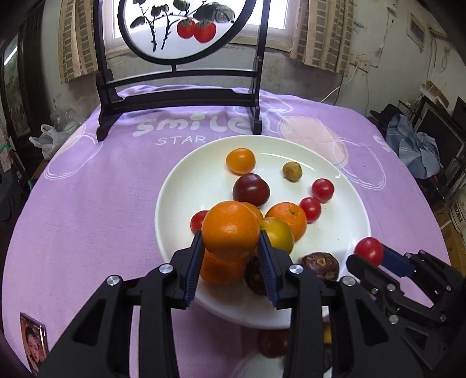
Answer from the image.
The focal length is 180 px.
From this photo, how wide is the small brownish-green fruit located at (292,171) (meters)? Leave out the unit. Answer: 0.029
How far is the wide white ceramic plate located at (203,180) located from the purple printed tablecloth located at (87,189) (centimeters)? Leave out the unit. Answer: 18.9
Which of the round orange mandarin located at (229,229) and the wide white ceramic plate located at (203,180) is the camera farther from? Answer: wide white ceramic plate
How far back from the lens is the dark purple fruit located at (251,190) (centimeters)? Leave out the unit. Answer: 18.8
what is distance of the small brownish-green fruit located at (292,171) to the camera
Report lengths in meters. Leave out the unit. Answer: 0.236
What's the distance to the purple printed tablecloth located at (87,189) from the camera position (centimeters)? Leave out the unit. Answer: 21.4
